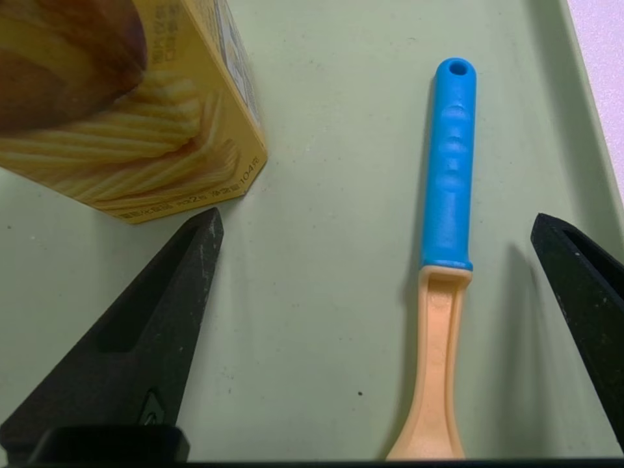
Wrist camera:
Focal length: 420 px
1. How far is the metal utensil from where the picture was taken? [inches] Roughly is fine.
no metal utensil visible
2. Quick one: depth of the blue-handled utensil? [inches] Roughly is fine.
5 inches
